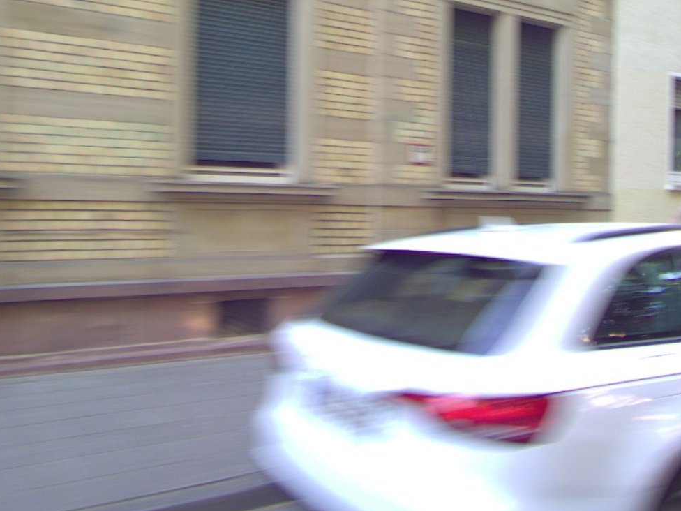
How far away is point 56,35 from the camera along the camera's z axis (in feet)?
17.3

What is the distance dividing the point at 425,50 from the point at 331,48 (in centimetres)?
109

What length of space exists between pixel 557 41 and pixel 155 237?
5.32 meters

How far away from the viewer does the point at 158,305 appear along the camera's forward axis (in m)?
5.86

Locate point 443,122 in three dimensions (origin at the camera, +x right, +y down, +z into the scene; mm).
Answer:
(1128, -1405, 7490)

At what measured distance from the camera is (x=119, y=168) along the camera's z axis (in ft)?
18.5

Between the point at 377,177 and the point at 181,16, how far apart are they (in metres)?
2.41

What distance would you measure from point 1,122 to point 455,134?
4.59m

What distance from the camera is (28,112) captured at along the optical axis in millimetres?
5195

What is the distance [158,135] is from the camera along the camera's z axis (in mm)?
5746

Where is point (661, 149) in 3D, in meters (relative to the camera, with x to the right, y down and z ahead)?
(4.30, -1.37, 9.23)

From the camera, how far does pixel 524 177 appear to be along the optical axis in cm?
826

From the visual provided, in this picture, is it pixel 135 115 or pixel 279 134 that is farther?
pixel 279 134

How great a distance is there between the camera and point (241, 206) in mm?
6211

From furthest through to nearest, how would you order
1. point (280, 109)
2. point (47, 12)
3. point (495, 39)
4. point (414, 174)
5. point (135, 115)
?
point (495, 39) → point (414, 174) → point (280, 109) → point (135, 115) → point (47, 12)

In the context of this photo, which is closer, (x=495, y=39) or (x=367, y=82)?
(x=367, y=82)

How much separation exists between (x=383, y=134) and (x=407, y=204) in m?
0.75

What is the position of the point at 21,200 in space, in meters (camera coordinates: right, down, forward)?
(-2.48, -0.41, 5.25)

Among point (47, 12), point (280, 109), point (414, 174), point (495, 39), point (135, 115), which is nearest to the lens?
point (47, 12)

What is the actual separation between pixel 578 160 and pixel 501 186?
150 centimetres

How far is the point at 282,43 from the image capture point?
6429 millimetres

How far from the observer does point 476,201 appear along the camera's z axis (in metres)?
7.60

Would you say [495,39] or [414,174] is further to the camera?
[495,39]
